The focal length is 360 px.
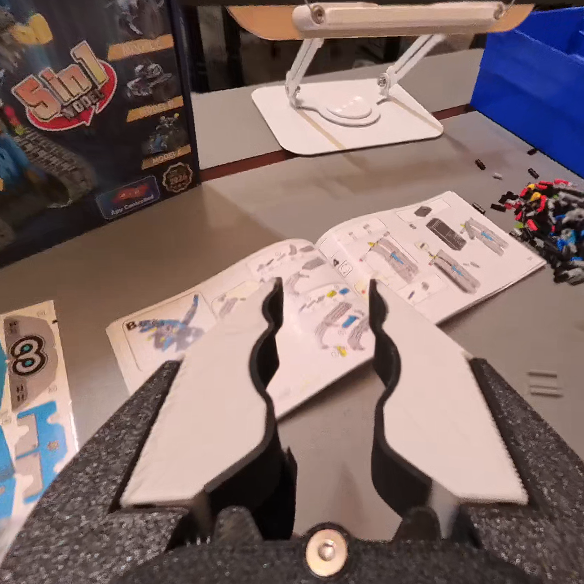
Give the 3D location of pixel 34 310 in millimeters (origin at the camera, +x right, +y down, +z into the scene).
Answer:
(-184, 16, 288)

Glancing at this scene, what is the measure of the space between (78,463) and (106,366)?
20.7 cm

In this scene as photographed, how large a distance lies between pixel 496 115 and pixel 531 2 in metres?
0.140

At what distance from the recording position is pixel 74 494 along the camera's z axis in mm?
65

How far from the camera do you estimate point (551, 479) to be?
5.8 cm

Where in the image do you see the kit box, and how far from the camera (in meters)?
(41, 74), 0.249 meters

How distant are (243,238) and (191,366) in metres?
0.259

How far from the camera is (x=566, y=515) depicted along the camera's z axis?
5.2cm

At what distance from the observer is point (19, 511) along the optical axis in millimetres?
204

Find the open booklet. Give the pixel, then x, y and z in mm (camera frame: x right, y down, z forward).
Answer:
(344, 274), at (47, -13, 309)

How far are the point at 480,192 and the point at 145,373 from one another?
0.383m

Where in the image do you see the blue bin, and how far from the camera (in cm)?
[577,97], 39.6 cm

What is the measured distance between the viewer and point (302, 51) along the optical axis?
0.411 meters

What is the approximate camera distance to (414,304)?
0.278m

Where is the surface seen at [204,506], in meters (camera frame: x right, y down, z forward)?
(-0.015, 0.037, 0.062)

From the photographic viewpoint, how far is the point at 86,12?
24.3 centimetres

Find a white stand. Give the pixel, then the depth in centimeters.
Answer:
(348, 111), 47.9 centimeters

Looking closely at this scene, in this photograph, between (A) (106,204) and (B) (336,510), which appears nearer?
(B) (336,510)

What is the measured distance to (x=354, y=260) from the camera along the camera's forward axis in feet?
1.013

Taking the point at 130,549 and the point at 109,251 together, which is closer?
the point at 130,549
